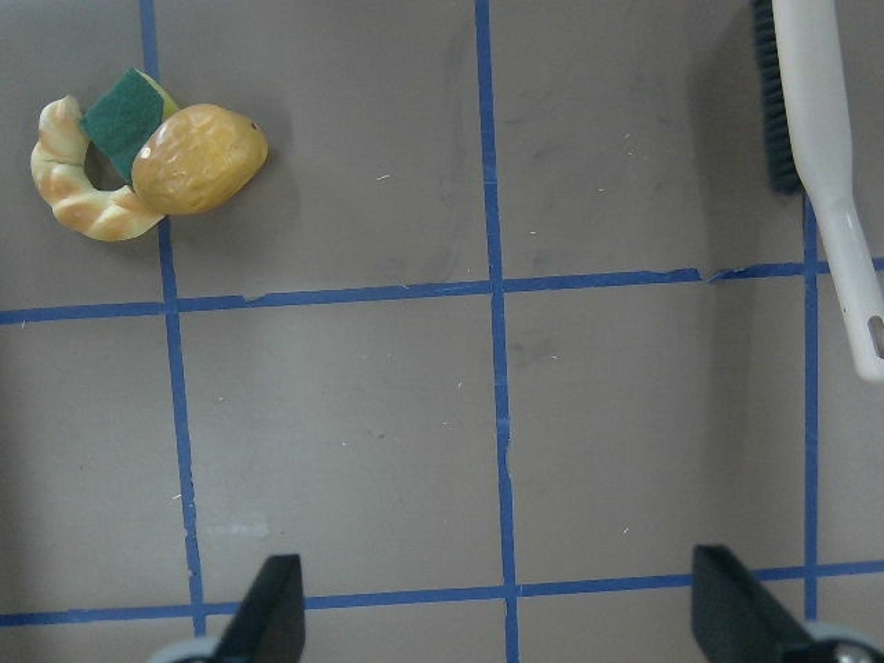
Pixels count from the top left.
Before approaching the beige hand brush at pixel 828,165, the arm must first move 24 cm right and 14 cm up.
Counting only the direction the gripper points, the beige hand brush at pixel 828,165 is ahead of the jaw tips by 28 cm.
